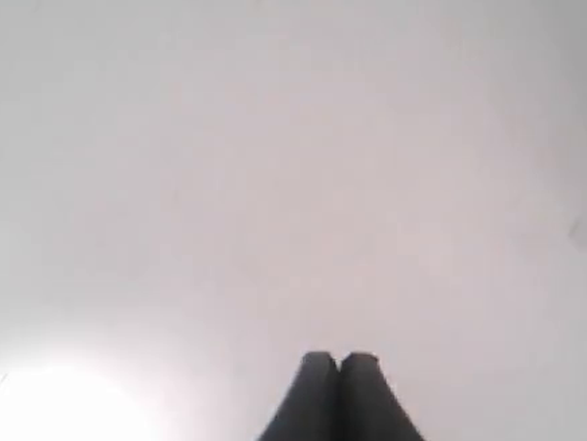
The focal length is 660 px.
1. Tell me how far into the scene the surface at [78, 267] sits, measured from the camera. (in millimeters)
Somewhere near 326 millimeters.
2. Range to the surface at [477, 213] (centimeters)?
Roughly 20.5 centimeters from the viewpoint.
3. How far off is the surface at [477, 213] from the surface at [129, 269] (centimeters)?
The distance is about 16.6 centimeters.
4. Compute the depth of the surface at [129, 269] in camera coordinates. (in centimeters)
The surface at [129, 269] sits about 30.4 centimeters away.
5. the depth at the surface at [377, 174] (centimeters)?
The surface at [377, 174] sits about 22.3 centimeters away.
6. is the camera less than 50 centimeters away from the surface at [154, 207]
Yep
